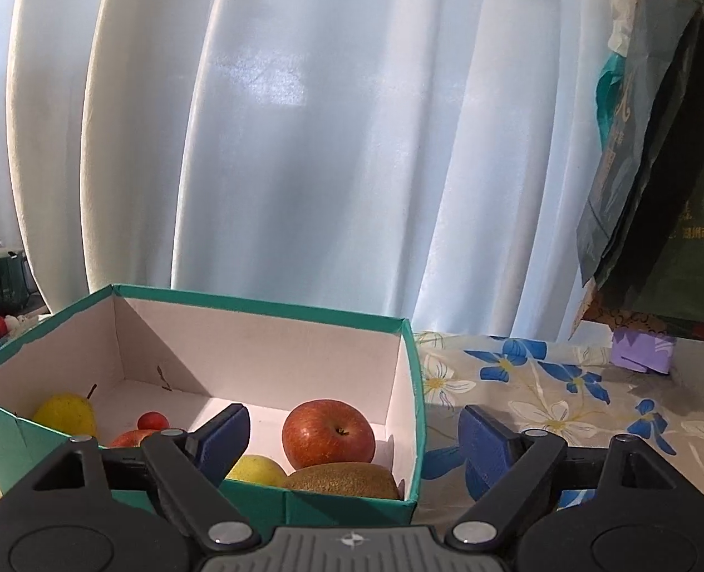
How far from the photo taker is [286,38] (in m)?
0.445

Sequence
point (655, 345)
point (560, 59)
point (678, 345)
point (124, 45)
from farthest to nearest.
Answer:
point (678, 345), point (560, 59), point (124, 45), point (655, 345)

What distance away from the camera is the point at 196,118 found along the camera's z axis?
45.3 cm

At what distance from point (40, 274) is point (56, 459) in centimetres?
56.9

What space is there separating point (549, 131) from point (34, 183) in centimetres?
70.6

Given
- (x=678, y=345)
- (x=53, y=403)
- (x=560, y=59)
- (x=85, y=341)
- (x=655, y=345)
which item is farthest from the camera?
(x=678, y=345)

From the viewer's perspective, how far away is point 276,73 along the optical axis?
45.9 centimetres

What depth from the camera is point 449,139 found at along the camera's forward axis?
0.510 m

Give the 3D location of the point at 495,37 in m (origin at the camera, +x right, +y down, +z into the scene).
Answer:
(0.186, -0.329, 0.450)

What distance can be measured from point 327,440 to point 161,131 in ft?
1.428

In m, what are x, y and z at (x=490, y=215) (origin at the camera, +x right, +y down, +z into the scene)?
(0.184, -0.096, 0.529)

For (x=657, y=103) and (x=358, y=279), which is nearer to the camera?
(x=657, y=103)

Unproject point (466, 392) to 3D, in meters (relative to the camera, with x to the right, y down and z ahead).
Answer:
(0.126, 0.116, 0.435)

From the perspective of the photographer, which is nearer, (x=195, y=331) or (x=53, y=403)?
(x=53, y=403)

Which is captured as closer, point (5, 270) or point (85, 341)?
point (85, 341)

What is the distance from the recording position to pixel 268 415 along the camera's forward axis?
0.367 metres

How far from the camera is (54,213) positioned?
48.3cm

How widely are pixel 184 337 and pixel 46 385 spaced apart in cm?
14.1

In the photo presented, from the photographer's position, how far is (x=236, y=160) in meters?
0.489

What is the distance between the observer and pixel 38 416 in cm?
23.7

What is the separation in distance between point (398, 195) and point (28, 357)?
45.3cm

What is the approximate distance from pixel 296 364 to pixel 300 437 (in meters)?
0.092

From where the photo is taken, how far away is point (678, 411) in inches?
16.00
